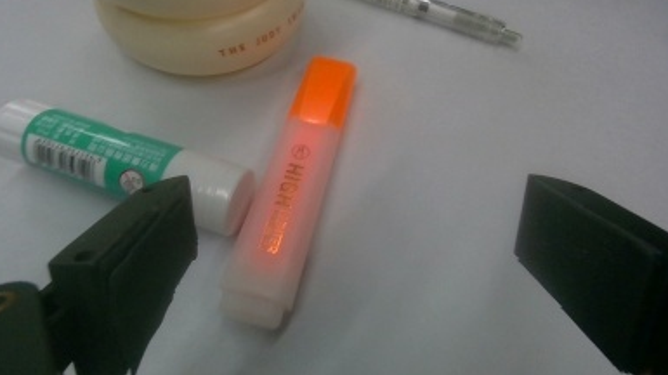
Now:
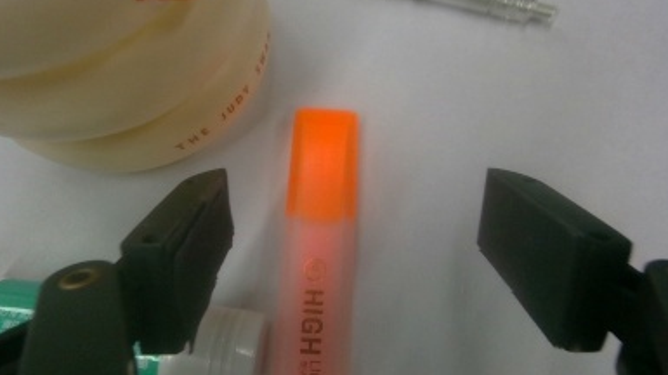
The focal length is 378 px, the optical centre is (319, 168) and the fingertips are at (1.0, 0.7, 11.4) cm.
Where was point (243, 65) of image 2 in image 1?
[280, 9]
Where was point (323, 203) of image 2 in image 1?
[318, 112]
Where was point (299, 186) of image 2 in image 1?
[302, 99]
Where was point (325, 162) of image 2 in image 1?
[325, 88]
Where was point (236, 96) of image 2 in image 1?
[270, 30]
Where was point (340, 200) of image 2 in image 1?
[332, 113]
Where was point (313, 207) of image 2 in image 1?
[310, 113]
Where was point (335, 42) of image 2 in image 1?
[350, 33]
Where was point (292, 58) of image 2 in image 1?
[316, 36]
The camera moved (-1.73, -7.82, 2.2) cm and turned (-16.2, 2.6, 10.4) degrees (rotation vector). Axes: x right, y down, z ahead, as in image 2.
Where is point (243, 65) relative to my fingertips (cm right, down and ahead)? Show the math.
Match in image 1: (280, 9)
Lens distortion: small
Without the rotation = (280, 9) rotated by (16.2, -2.6, -10.4) degrees = (209, -125)
Disparity in y = -125 − 65 = -190 px
Pixels from centre = -125 − 168 = -293 px
Depth = (focal length × move down − pixels from centre × move ahead) / disparity = (378 × (-7.82) − (-293) × 2.2) / (-190) = (-2955.96 − (-644.6)) / (-190) = -2311.36 / (-190) = 12.2 cm
Right of the camera = (x − centre x) × depth / focal length = (243 − 319) × 12.2 / 378 = -2.5 cm
Down from the camera = (y − centre y) × depth / focal length = (65 − 168) × 12.2 / 378 = -3.3 cm
From the fingertips = (right, down, depth) − fingertips = (-2.5, -3.3, 12.2) − (1.0, 0.7, 11.4) = (-3.5, -4.0, 0.8) cm
Between the fingers? no
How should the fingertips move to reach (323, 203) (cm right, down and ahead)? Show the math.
Match in image 1: (318, 112)
Lens distortion: small
Without the rotation = (318, 112) rotated by (16.2, -2.6, -10.4) degrees = (279, -2)
Disparity in y = -2 − 203 = -205 px
Pixels from centre = -2 − 168 = -170 px
Depth = (focal length × move down − pixels from centre × move ahead) / disparity = (378 × (-7.82) − (-170) × 2.2) / (-205) = (-2955.96 − (-374)) / (-205) = -2581.96 / (-205) = 12.6 cm
Right of the camera = (x − centre x) × depth / focal length = (323 − 319) × 12.6 / 378 = 0.1 cm
Down from the camera = (y − centre y) × depth / focal length = (203 − 168) × 12.6 / 378 = 1.2 cm
From the fingertips = (right, down, depth) − fingertips = (0.1, 1.2, 12.6) − (1.0, 0.7, 11.4) = (-0.9, 0.5, 1.2) cm
Between the fingers? maybe
